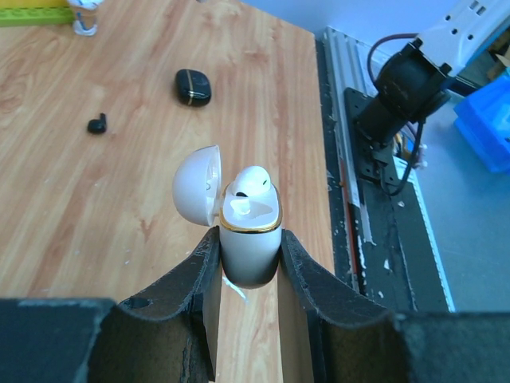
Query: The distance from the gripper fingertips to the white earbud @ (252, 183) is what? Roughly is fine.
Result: 3 centimeters
